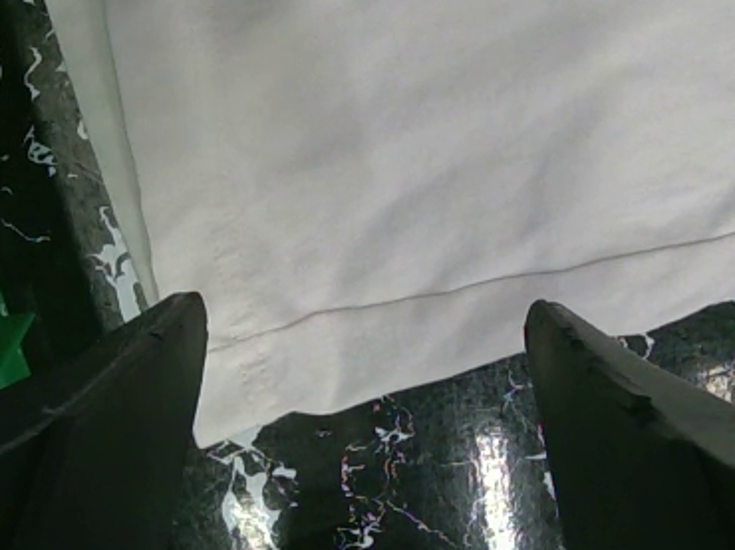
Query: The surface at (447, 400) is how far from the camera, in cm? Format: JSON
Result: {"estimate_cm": 26.5}
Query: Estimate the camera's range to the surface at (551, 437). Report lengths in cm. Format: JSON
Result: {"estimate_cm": 13.9}
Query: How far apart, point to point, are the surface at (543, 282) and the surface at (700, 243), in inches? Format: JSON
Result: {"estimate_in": 2.1}
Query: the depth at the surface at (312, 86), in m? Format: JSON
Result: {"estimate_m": 0.208}
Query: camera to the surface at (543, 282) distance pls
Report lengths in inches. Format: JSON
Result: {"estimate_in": 9.6}
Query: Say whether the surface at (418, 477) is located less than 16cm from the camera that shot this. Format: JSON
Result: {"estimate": false}
